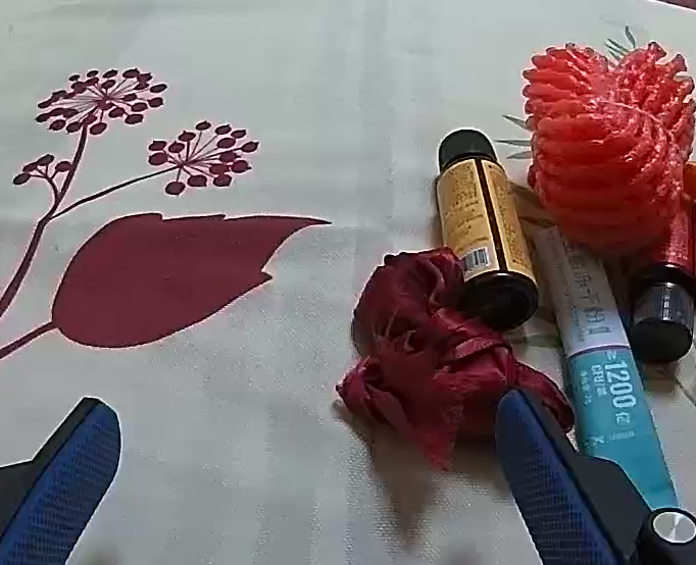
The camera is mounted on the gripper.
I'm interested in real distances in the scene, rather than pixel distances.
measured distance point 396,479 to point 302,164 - 12.0 centimetres.
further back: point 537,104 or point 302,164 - Point 302,164.
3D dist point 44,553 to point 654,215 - 16.4 centimetres.
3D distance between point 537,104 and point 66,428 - 15.8 centimetres.
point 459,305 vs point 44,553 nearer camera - Point 44,553.
